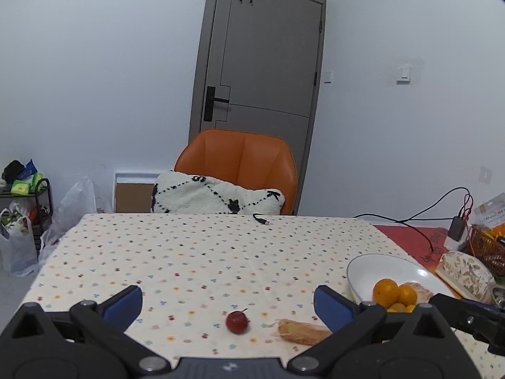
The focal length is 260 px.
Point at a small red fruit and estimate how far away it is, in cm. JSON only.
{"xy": [236, 322], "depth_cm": 27.2}
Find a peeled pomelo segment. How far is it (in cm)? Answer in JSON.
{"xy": [302, 332], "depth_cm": 25.3}
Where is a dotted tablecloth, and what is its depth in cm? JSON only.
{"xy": [197, 258], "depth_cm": 41.4}
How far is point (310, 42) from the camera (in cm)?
150.0
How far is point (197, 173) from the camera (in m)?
0.995
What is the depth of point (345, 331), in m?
0.075
